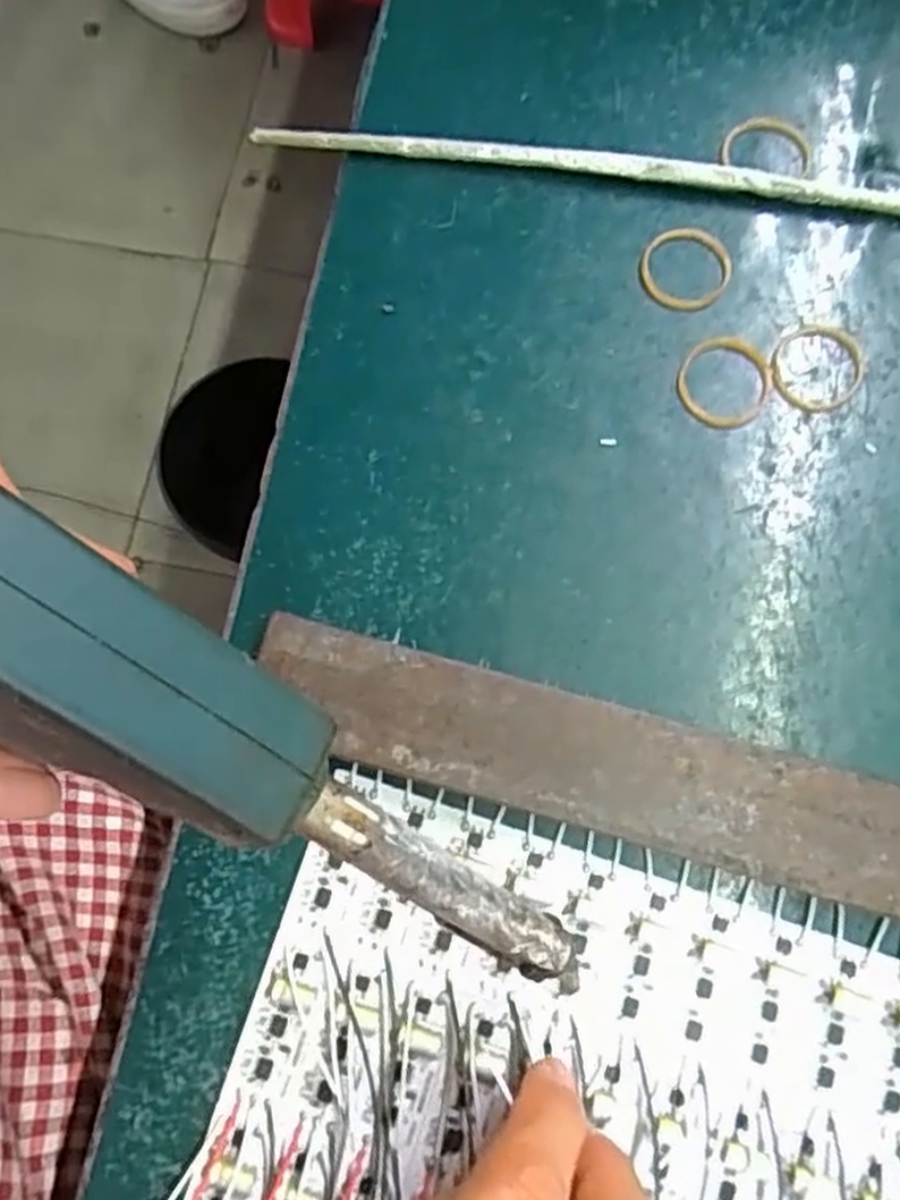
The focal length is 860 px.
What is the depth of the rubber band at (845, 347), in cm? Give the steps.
Endpoints: (769, 369), (864, 369)
Actual size: about 3.0 cm
Size in the image = 864 - 769 = 95 px
Depth = focal length * actual size / size in the image = 860 * 3.0 / 95 = 27.2 cm
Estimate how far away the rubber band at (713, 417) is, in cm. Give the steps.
Endpoints: (675, 383), (772, 383)
Actual size: about 3.0 cm
Size in the image = 772 - 675 = 97 px
Depth = focal length * actual size / size in the image = 860 * 3.0 / 97 = 26.6 cm
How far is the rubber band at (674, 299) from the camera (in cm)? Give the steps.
Endpoints: (638, 270), (732, 270)
Actual size: about 3.1 cm
Size in the image = 732 - 638 = 94 px
Depth = focal length * actual size / size in the image = 860 * 3.1 / 94 = 28.4 cm
